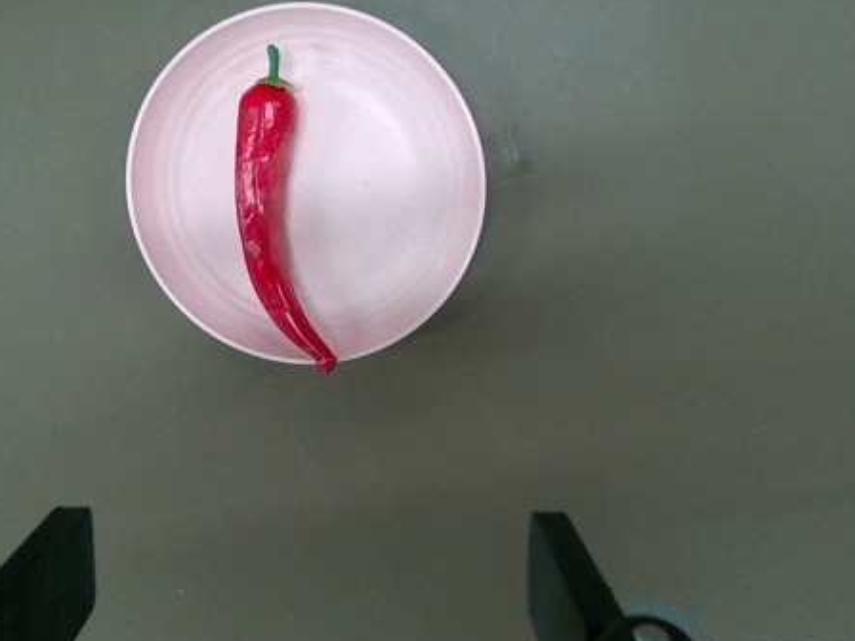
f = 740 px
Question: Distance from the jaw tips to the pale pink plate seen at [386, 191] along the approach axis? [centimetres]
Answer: ~26.1 cm.

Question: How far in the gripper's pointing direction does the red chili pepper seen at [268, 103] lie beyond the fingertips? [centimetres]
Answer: ~24.6 cm.

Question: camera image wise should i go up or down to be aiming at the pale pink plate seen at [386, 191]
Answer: Up.

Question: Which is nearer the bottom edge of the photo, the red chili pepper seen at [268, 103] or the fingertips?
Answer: The fingertips.

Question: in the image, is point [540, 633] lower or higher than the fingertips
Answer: Lower.

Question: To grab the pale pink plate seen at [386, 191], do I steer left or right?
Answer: Right.

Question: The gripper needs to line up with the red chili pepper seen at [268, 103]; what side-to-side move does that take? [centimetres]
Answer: 4.0 cm left.

